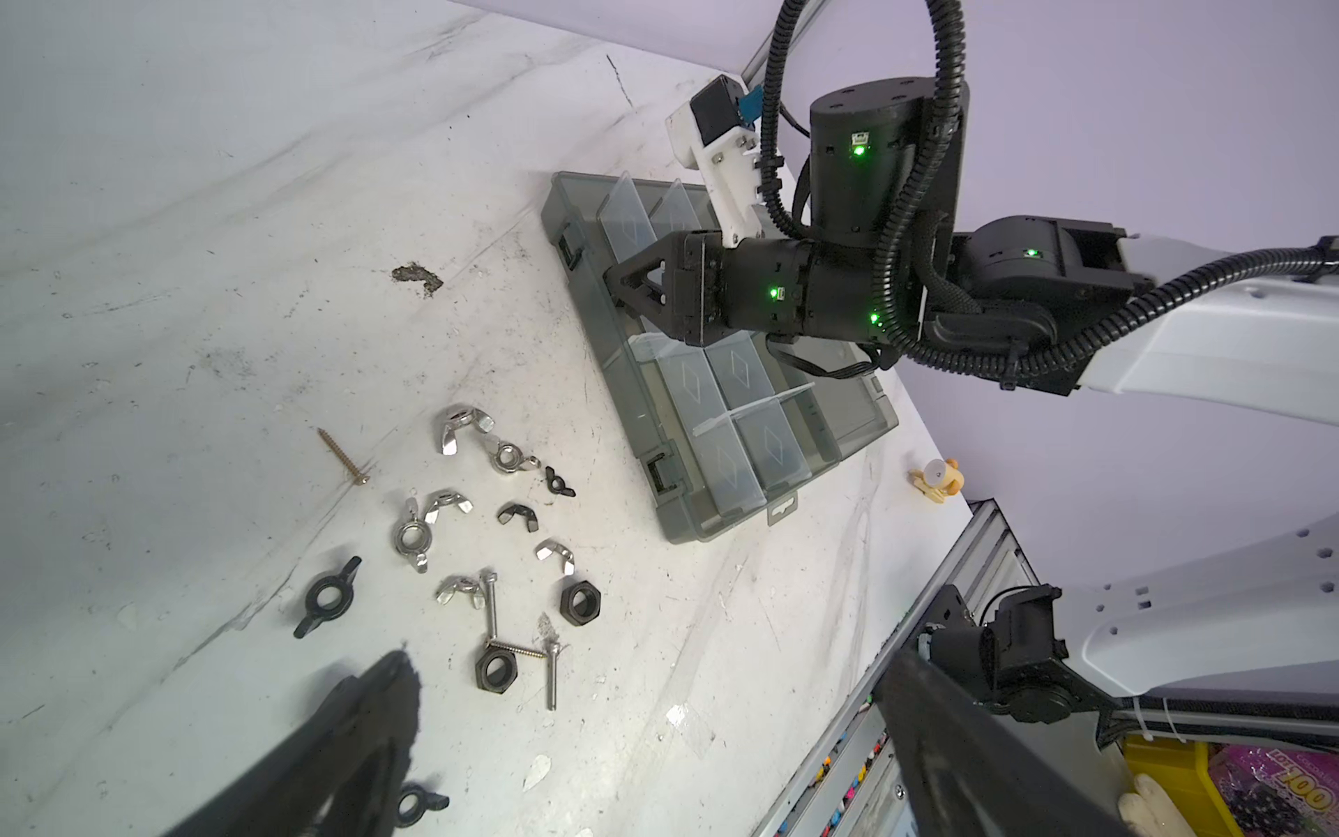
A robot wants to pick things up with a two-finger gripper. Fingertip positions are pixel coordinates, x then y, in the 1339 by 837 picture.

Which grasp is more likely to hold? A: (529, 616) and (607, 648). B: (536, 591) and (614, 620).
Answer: B

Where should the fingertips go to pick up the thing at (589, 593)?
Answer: [[573, 566], [581, 644]]

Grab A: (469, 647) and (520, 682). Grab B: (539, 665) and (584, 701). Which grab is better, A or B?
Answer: A

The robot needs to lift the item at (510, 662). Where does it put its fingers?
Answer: [[448, 572], [511, 697]]

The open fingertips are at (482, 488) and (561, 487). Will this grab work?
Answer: No

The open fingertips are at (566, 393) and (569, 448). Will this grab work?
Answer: No

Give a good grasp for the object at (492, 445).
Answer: [[467, 451], [547, 458]]

